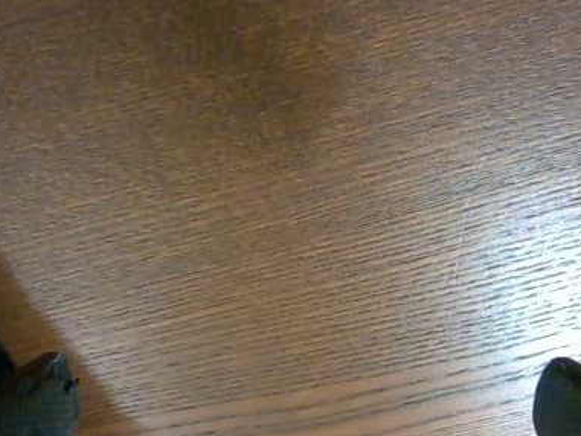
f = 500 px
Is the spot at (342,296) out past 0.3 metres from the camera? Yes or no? no
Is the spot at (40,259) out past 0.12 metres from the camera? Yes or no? yes
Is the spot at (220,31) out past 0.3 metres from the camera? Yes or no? no
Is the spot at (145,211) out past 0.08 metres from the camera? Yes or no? yes
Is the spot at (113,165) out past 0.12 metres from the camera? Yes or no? yes
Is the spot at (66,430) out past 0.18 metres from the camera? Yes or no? no
